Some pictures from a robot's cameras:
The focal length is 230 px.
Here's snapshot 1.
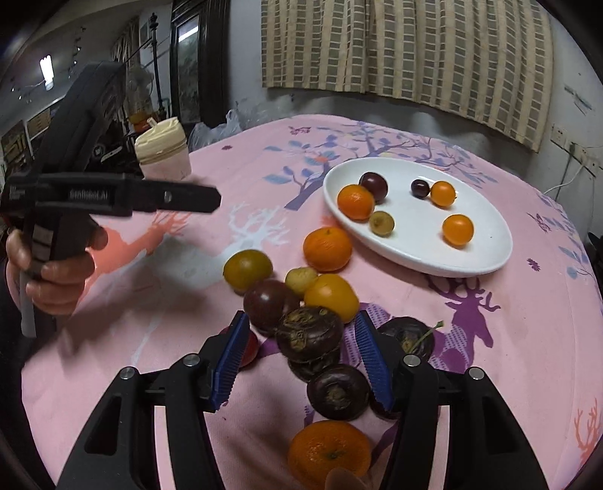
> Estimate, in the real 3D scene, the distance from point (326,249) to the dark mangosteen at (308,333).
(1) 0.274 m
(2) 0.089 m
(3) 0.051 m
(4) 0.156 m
(2)
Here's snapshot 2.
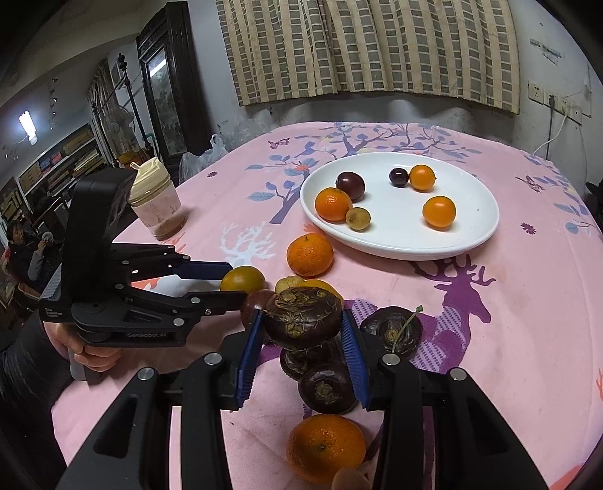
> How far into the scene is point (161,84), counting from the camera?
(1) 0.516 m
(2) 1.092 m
(2)
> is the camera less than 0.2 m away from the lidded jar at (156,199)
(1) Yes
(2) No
(2)
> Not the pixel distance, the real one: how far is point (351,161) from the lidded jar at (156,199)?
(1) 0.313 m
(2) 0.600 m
(1)
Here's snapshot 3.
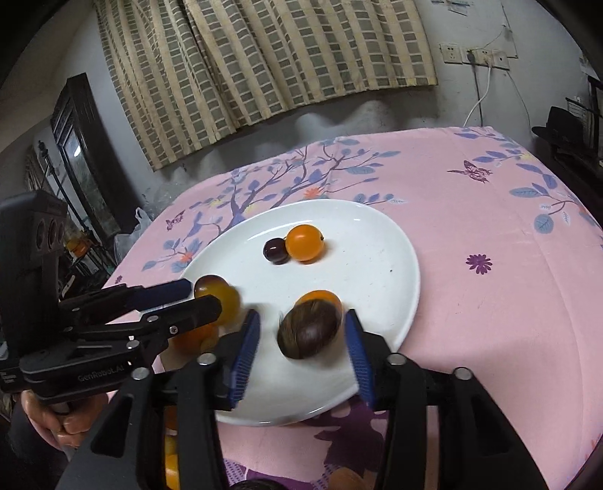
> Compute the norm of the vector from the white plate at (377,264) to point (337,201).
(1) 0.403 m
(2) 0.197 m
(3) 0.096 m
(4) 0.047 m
(3)
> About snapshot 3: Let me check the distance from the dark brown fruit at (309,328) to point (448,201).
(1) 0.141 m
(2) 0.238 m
(2)
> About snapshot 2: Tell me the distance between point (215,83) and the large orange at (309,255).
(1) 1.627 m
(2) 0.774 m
(1)
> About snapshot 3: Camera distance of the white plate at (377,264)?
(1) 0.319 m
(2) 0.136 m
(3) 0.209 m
(3)
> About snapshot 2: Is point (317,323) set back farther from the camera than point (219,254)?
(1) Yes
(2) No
(2)
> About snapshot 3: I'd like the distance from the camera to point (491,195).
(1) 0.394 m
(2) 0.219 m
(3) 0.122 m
(2)
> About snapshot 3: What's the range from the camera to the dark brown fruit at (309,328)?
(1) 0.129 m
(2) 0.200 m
(1)
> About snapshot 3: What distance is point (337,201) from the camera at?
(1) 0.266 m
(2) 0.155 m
(1)
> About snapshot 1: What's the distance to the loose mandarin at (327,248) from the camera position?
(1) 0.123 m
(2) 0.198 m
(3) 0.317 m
(2)
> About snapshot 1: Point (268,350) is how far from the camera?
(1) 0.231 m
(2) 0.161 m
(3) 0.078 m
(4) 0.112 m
(2)
